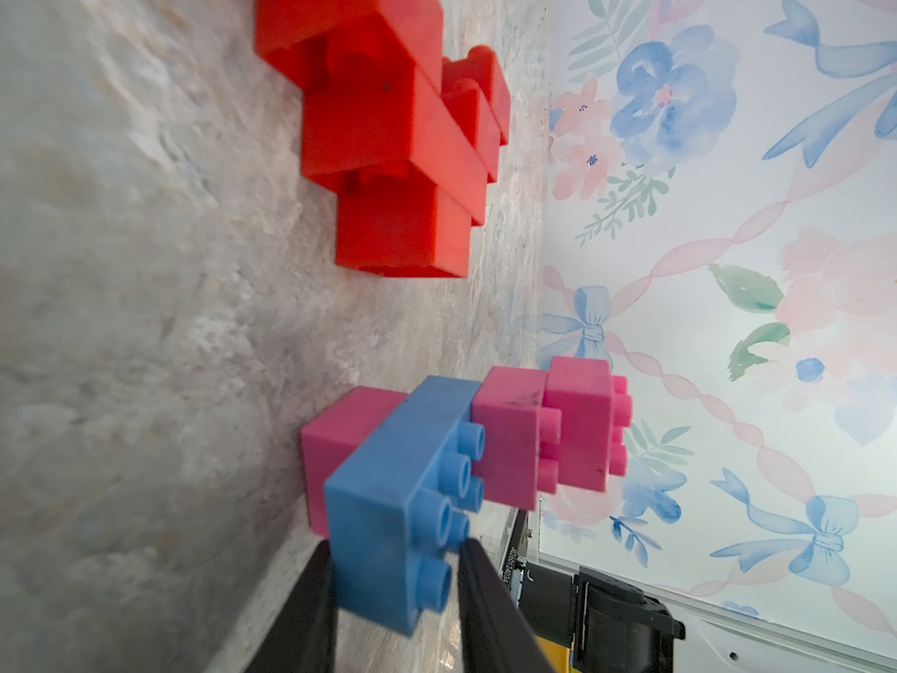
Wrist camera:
How far should the end effector advance along its axis to be level with the pink block at pixel <343, 426>? [inches] Answer in a sentence.
Answer:
In the gripper's forward direction, the gap from the tips to the pink block at pixel <343, 426> measures 0.7 inches.
how much do i slide the jaws over and up or down so they're lined up on the blue brick at pixel <401, 488>
[inches] Answer in a sentence.
Answer:
For a straight-on approach to the blue brick at pixel <401, 488>, shift the end effector 0.0 inches right and 1.2 inches up.
How far must the arm move sideways so the gripper is aligned with the pink block at pixel <343, 426>? [inches] Answer in a sentence.
Answer:
The left-right offset of the pink block at pixel <343, 426> with respect to the end effector is 0.6 inches left.
need to line the fingers up with the pink lego brick at pixel <518, 471>, which way, left or right? Answer in a sentence.
Answer:
The lateral correction needed for the pink lego brick at pixel <518, 471> is to the right.
